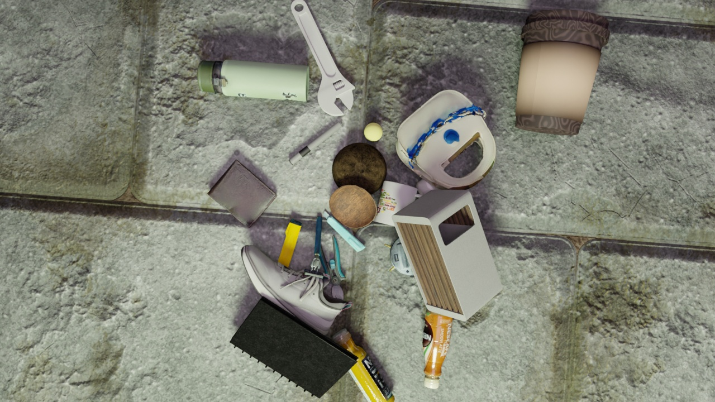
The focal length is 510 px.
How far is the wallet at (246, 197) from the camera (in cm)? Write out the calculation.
Edges: (221, 176), (264, 211)
Real size across the view ≈ 12.1 cm
Apparent size = √((264 - 221)² + (211 - 176)²) = 55 px
Depth = focal length · real size / apparent size = 510 · 12.1 / 55 = 112.2 cm
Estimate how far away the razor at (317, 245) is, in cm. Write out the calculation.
Edges: (318, 214), (320, 276)
Real size across the view ≈ 13.3 cm
Apparent size = √((320 - 318)² + (276 - 214)²) = 62 px
Depth = focal length · real size / apparent size = 510 · 13.3 / 62 = 109.4 cm
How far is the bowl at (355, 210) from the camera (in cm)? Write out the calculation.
Edges: (329, 207), (377, 207)
Real size across the view ≈ 10.3 cm
Apparent size = 377 - 329 = 48 px
Depth = focal length · real size / apparent size = 510 · 10.3 / 48 = 109.4 cm
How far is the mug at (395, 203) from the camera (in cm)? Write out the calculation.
Edges: (402, 183), (391, 226)
Real size across the view ≈ 9.4 cm
Apparent size = √((402 - 391)² + (226 - 183)²) = 44 px
Depth = focal length · real size / apparent size = 510 · 9.4 / 44 = 109.0 cm
